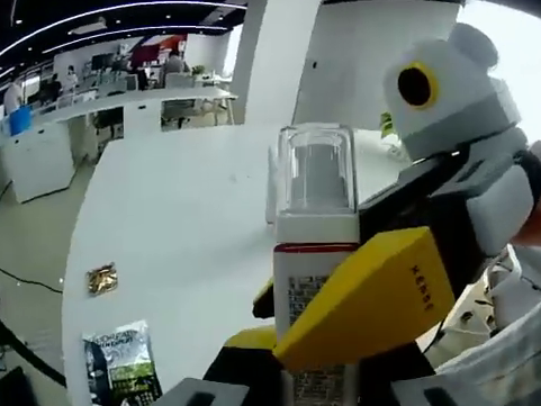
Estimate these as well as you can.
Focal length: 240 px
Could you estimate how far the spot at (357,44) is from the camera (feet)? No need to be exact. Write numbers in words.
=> eight feet
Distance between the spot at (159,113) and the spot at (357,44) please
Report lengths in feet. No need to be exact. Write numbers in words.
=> eight feet
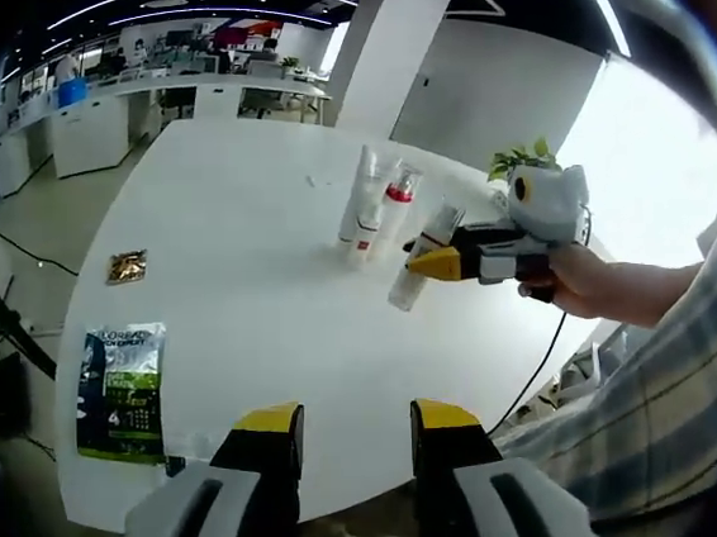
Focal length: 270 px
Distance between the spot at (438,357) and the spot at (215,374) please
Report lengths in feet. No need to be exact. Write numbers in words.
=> one foot
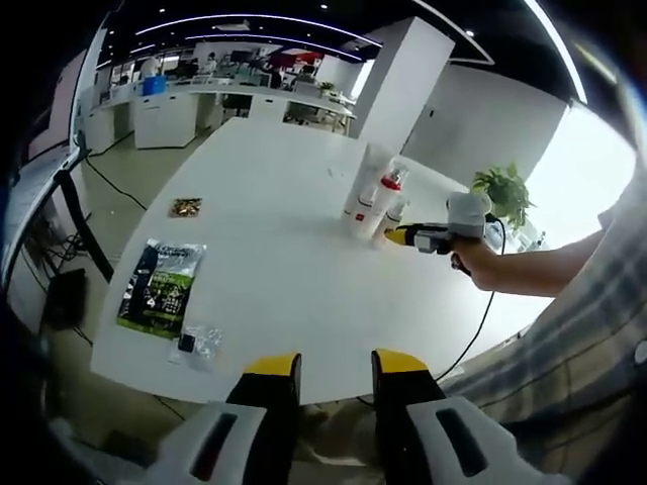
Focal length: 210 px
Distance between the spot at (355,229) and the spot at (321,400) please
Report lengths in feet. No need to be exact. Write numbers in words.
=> one foot
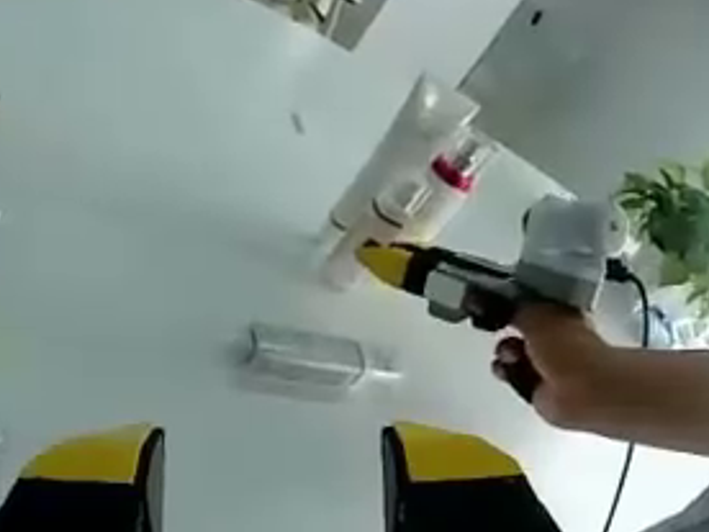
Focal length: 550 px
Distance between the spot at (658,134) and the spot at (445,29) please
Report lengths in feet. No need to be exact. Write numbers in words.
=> four feet
